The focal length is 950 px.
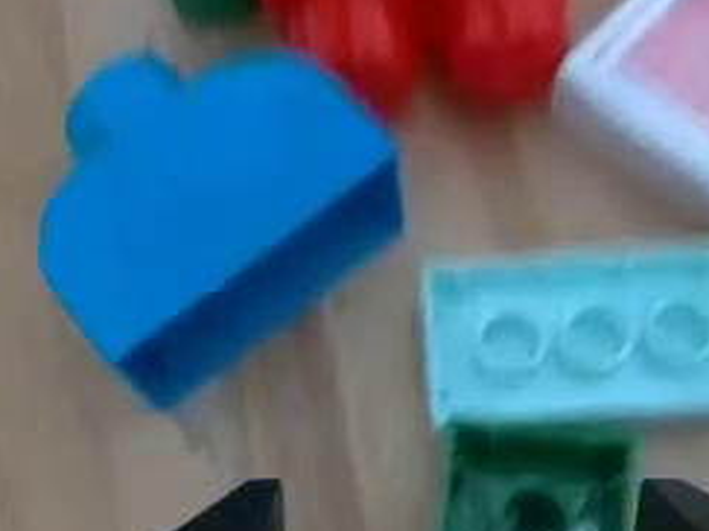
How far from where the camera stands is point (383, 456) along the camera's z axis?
17.8 centimetres

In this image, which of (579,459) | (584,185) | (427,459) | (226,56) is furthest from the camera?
(226,56)

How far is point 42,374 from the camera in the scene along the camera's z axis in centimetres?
19.2

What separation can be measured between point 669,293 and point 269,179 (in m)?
0.077

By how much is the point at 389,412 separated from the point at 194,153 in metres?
0.061

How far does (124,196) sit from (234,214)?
0.068 feet

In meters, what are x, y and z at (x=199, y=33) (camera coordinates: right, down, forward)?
(-0.035, -0.053, 0.223)

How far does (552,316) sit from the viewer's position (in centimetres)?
17.6

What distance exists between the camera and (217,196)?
16.9 cm

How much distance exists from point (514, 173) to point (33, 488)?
0.117m

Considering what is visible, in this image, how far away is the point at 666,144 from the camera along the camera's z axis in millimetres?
180

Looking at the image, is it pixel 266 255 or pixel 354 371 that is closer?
pixel 266 255

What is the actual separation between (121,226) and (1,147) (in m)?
0.064

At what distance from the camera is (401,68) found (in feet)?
0.627

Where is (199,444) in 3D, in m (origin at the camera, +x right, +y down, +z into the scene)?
(-0.030, 0.035, 0.183)

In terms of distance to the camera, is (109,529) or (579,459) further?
(109,529)

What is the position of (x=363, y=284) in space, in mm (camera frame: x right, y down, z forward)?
(2, 4, 194)

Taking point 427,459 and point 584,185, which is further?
point 584,185

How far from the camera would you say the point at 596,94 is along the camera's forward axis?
0.608 feet

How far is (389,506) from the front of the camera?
0.174 meters

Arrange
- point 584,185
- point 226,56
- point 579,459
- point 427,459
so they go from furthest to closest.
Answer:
1. point 226,56
2. point 584,185
3. point 427,459
4. point 579,459

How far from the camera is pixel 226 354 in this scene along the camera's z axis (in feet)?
0.611

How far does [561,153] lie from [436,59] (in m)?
0.035
